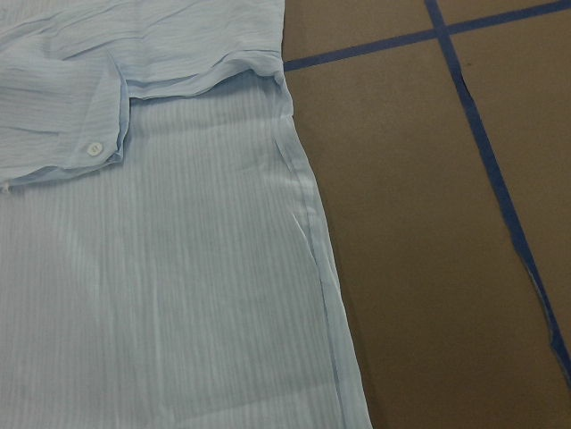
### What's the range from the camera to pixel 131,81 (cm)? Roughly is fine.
37 cm

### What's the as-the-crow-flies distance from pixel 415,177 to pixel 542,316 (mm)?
124 mm

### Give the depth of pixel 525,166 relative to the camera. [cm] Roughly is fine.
30 cm

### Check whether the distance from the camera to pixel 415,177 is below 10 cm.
no

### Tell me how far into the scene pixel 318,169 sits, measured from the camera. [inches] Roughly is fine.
13 in

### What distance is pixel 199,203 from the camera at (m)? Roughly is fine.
0.32 m

